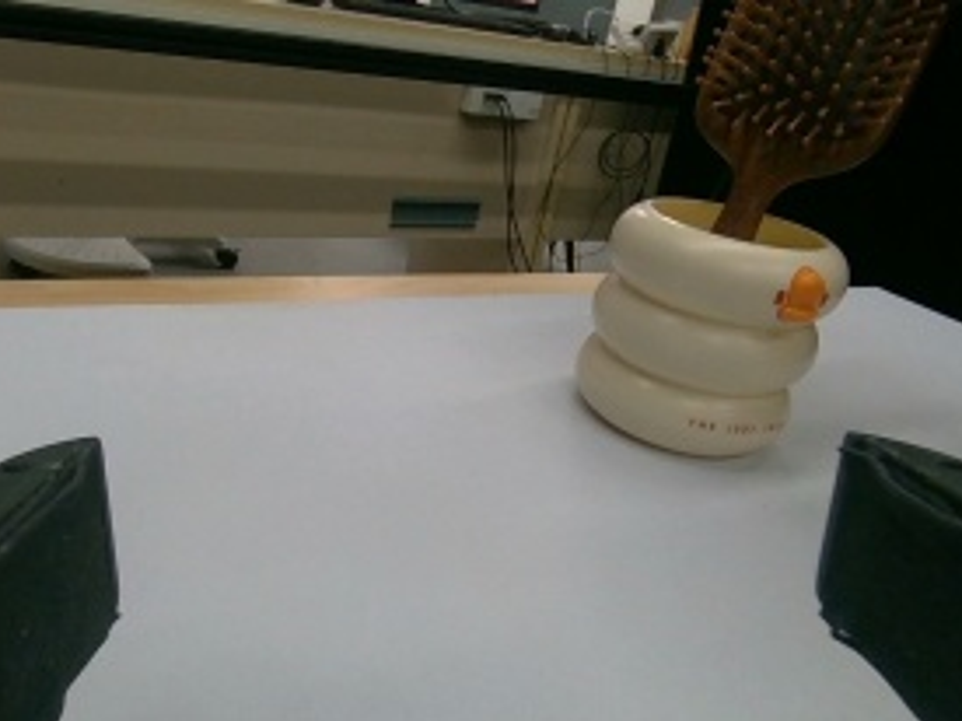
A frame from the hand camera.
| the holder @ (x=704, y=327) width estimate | 96 millimeters. |
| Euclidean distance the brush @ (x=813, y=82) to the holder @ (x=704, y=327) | 113 millimeters. |
